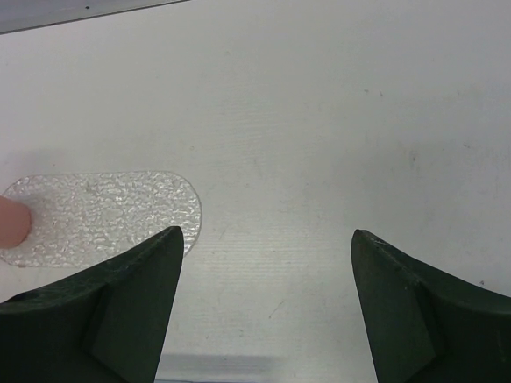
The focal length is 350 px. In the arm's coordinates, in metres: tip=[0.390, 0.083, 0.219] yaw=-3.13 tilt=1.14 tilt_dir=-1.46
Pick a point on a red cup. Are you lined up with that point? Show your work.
Red cup: at (12, 216)
Where the gripper would land if lowered vertically: (314, 264)
Gap right in the picture ~ -0.356 m
Gap up in the picture ~ 0.058 m
Picture right, in the arm's axes = (cos(yaw), sin(yaw)) = (cos(-3.13), sin(-3.13)) = (-1.000, -0.012)
Picture up, in the arm's axes = (-sin(yaw), cos(yaw)) = (0.012, -1.000)
Move = gap right * picture right + gap up * picture up = -0.356 * (-1.000, -0.012) + 0.058 * (0.012, -1.000) = (0.357, -0.054) m
Target = tip + move = (0.390, 0.083) + (0.357, -0.054) = (0.747, 0.029) m
Length of the move = sqrt(0.357**2 + (-0.054)**2) = 0.361 m
Lined up (within 0.02 m)? 0.361 >= 0.02, so no
